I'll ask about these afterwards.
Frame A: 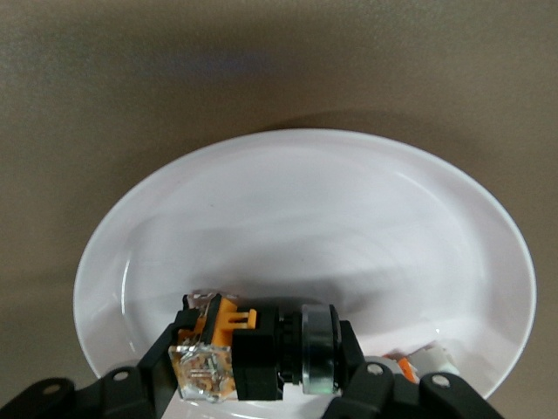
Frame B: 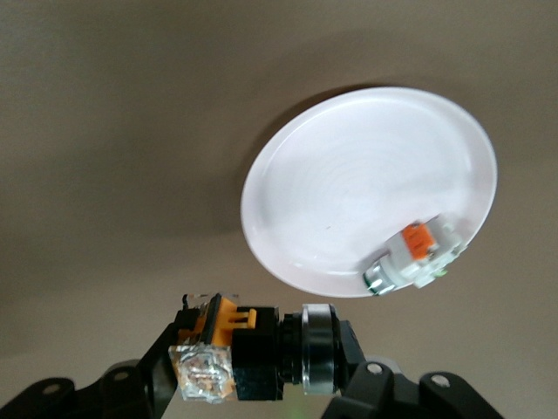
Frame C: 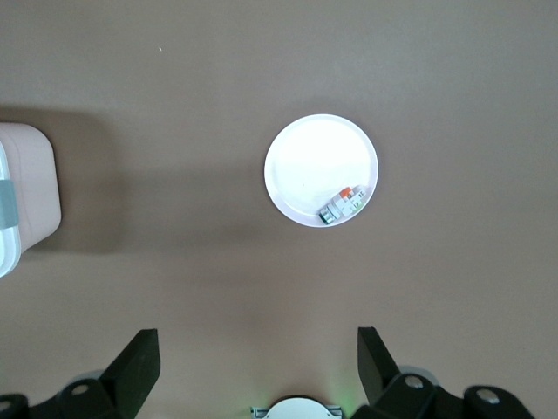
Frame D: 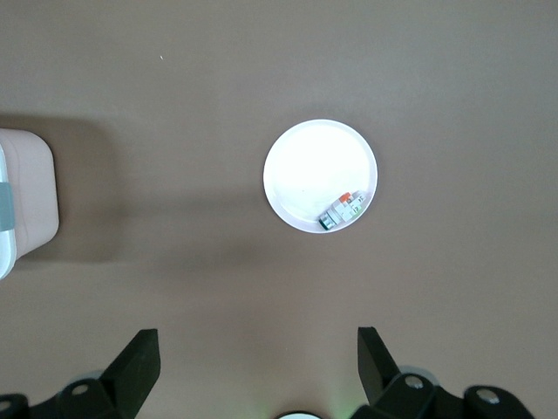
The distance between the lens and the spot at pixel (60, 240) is 60.7 cm.
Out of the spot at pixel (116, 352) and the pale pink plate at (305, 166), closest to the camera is the pale pink plate at (305, 166).
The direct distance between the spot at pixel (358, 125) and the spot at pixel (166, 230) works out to 37.5 cm.
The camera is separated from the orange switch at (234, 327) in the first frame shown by 13.1 cm.
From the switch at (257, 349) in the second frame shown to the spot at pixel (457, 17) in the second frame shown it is 20.9 cm.
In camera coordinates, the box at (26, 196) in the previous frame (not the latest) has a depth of 49.1 cm.
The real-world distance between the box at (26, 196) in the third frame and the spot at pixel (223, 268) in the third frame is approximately 32.3 cm.
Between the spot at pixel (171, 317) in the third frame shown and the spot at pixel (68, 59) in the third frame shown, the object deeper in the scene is the spot at pixel (171, 317) in the third frame shown.
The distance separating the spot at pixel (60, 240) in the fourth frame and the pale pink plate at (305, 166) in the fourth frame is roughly 46.1 cm.
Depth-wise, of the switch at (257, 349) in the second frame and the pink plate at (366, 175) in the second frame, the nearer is the switch.
